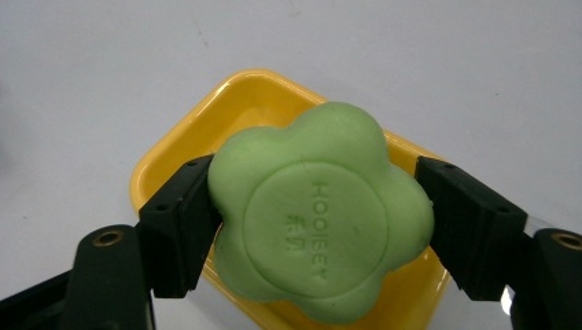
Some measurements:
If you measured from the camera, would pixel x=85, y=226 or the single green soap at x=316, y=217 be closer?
the single green soap at x=316, y=217
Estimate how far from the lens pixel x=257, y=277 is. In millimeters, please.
73 mm
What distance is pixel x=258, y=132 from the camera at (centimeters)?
8 cm
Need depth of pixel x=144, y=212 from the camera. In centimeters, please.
7 cm
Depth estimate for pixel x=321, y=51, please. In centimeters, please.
21 cm
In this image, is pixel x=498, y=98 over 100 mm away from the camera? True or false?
true
